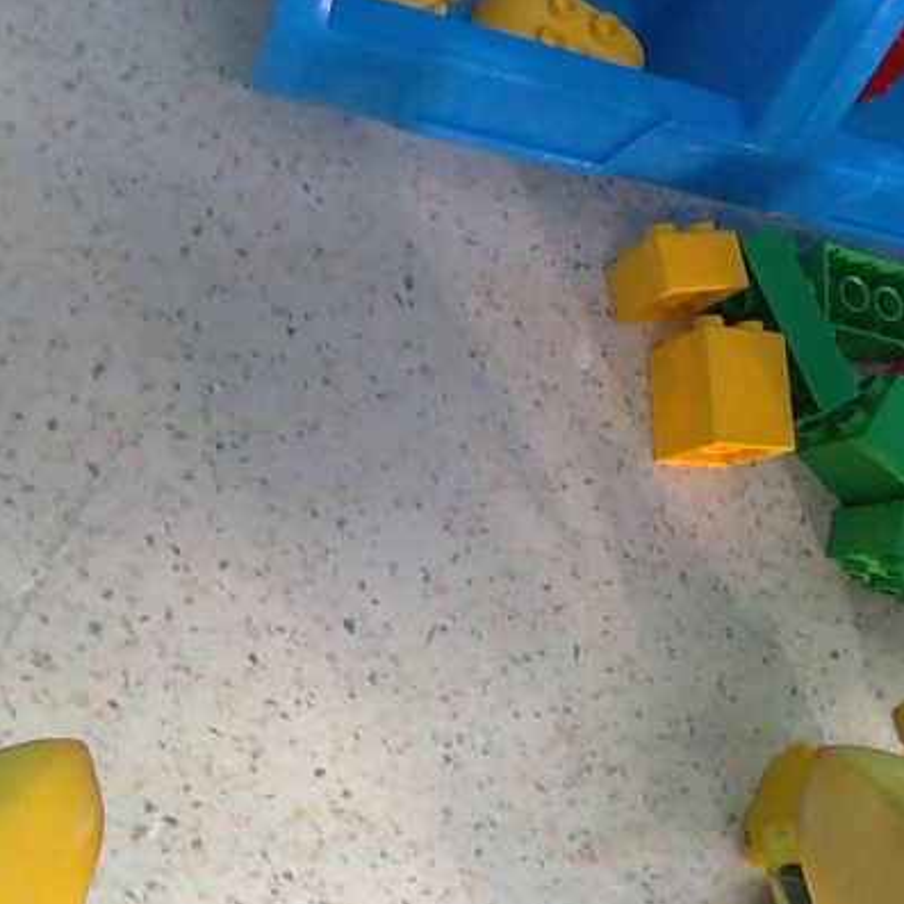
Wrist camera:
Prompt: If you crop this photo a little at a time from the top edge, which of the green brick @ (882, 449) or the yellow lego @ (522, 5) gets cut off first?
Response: The yellow lego

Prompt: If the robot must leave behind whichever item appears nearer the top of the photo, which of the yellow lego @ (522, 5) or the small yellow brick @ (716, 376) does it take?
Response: The small yellow brick

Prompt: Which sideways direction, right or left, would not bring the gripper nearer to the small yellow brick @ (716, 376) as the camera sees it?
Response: Left

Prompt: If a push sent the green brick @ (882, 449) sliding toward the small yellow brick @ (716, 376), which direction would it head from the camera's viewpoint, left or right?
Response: Left

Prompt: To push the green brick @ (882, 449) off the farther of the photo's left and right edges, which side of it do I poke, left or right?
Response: Right

